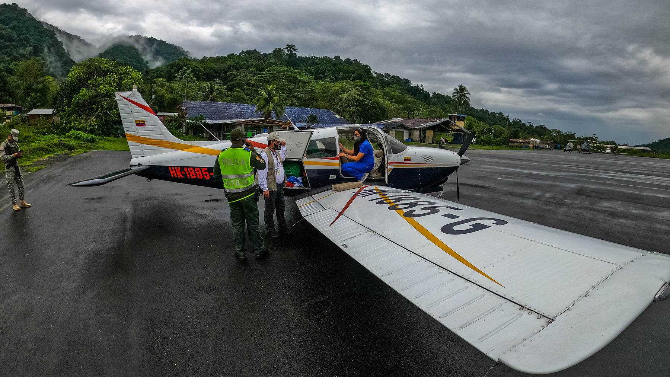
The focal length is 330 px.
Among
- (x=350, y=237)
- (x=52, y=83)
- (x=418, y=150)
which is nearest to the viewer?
(x=350, y=237)

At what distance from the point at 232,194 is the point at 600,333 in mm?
4362

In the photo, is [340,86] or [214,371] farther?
[340,86]

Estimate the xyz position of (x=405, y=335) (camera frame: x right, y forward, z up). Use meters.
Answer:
(0.74, 3.42, -1.54)

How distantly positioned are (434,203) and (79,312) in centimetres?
440

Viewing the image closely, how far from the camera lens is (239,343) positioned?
125 inches

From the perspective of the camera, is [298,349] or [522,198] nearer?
[298,349]

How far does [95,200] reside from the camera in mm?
8664

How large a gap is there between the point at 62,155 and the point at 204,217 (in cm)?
1675

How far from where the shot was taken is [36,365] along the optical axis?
2812mm

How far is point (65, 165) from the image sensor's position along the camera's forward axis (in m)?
14.5

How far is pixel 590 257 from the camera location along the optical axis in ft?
7.57

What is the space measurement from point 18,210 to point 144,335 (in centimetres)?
670

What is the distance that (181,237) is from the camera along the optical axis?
244 inches

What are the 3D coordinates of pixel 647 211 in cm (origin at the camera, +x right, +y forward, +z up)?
(906, 944, -68)

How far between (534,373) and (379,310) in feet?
8.13

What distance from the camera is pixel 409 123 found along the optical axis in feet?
174

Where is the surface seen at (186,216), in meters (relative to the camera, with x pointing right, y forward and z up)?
(-3.45, 7.58, -0.65)

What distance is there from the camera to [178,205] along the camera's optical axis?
8617mm

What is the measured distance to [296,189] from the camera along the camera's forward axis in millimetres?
6699

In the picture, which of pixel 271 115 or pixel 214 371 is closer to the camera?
pixel 214 371

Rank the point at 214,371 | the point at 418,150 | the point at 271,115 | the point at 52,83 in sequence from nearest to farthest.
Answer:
the point at 214,371 < the point at 418,150 < the point at 271,115 < the point at 52,83

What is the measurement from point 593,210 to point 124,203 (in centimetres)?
1298
